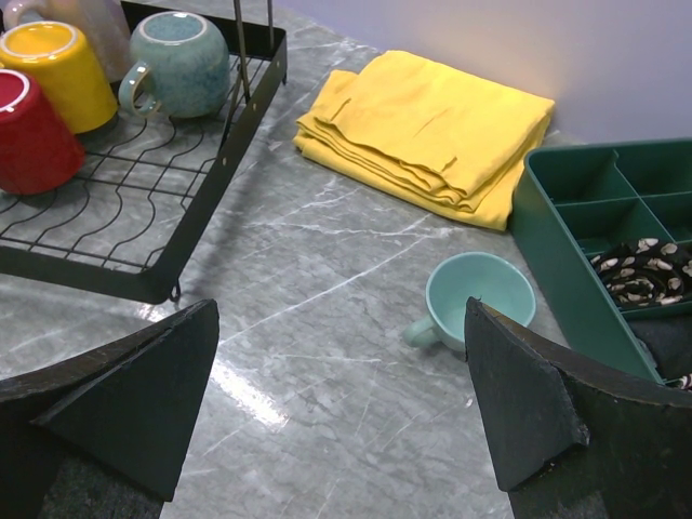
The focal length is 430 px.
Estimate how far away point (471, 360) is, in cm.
13.8
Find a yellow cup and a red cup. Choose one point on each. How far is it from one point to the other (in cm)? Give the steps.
Yellow cup: at (51, 51), depth ≈ 42.1 cm
Red cup: at (41, 156), depth ≈ 40.3 cm
Difference in the image plane ≈ 11.0 cm
Depth difference = 42.1 − 40.3 = 1.8 cm
Total distance = √(difference in the image plane² + depth difference²) = √(11.0² + 1.8²) = 11.1 cm
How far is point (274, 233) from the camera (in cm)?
45.0
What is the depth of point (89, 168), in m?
0.481
